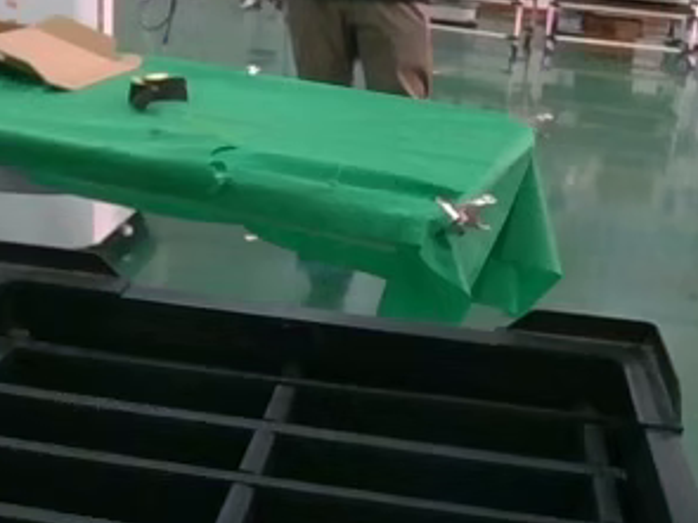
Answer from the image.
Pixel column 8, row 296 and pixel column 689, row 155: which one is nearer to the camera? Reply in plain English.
When pixel column 8, row 296 and pixel column 689, row 155 are compared by distance to the camera, the closer is pixel column 8, row 296.
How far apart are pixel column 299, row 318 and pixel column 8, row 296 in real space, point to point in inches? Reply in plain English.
A string stretched from pixel column 299, row 318 to pixel column 8, row 296 would measure 5.6 inches.
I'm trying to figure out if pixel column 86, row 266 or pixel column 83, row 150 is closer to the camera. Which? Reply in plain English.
Of pixel column 86, row 266 and pixel column 83, row 150, the one in front from the camera's view is pixel column 86, row 266.
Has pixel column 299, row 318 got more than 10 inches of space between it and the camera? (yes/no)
yes
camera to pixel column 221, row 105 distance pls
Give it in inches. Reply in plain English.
Seen from the camera, pixel column 221, row 105 lies at a depth of 56.2 inches.
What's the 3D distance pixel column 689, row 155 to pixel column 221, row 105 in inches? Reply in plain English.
The Euclidean distance from pixel column 689, row 155 to pixel column 221, row 105 measures 129.1 inches.
